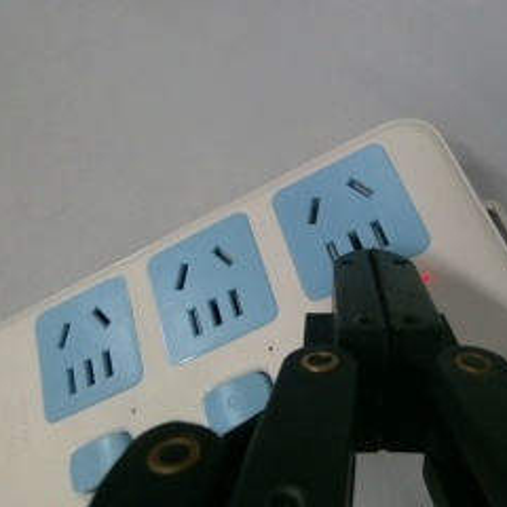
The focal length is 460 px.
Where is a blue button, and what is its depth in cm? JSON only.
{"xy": [237, 398], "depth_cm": 11.3}
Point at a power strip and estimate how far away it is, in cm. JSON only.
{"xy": [153, 347], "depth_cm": 12.4}
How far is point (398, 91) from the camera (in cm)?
15.9
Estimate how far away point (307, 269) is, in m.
0.117
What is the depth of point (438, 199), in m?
0.112
